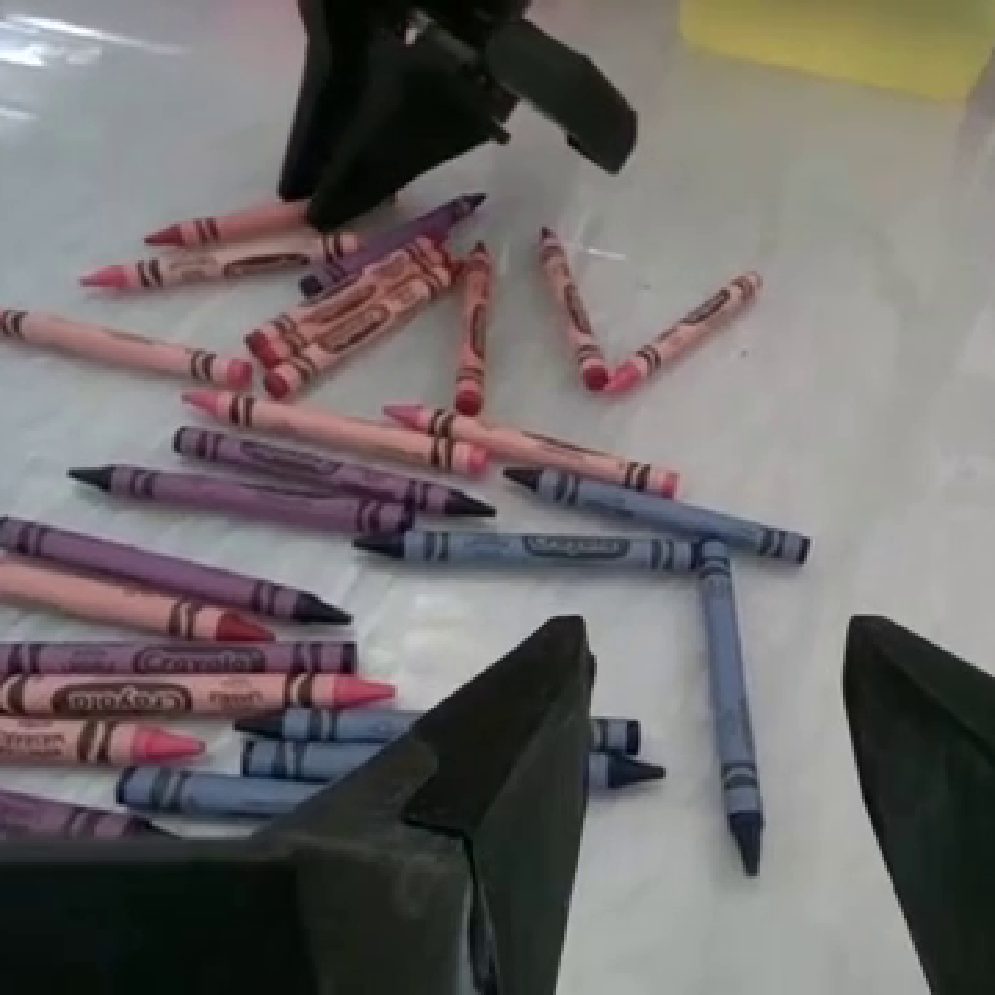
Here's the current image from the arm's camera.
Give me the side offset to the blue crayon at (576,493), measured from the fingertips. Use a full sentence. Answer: The left/right gap between the gripper fingers and the blue crayon at (576,493) measures 2.8 cm to the left.
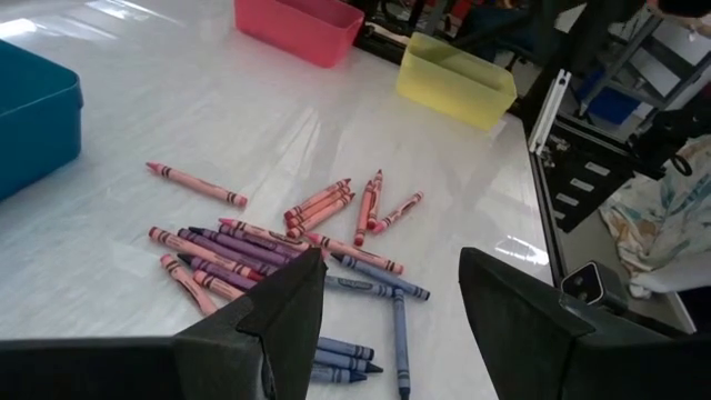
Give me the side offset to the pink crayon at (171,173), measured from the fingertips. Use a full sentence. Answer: The left/right gap between the gripper fingers and the pink crayon at (171,173) measures 17.4 cm to the left.
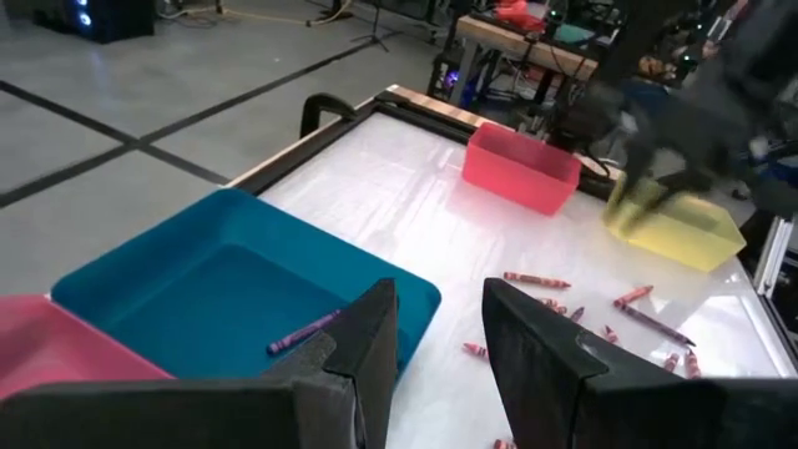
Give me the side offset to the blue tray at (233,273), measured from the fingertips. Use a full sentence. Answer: The left/right gap between the gripper fingers and the blue tray at (233,273) measures 18.6 cm to the left.
